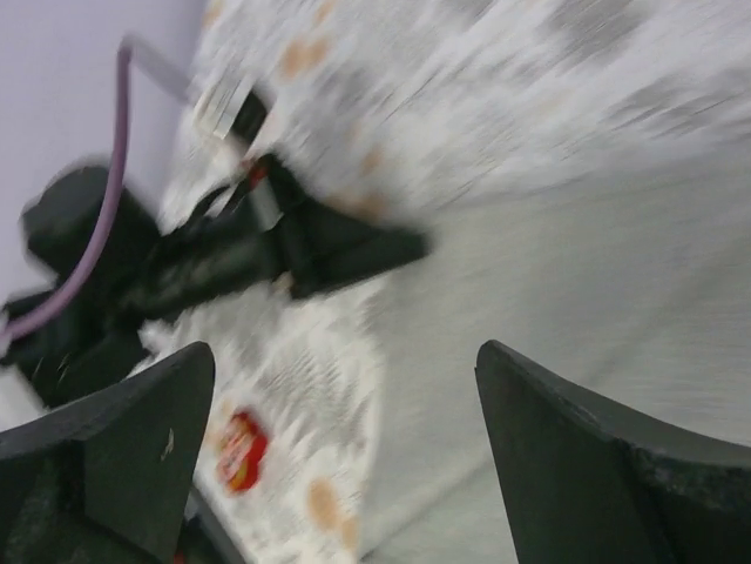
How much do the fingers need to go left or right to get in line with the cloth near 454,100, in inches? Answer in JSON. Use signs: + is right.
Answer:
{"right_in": 2.9}
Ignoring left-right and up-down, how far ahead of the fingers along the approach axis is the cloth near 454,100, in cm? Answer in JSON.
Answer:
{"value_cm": 23.3}
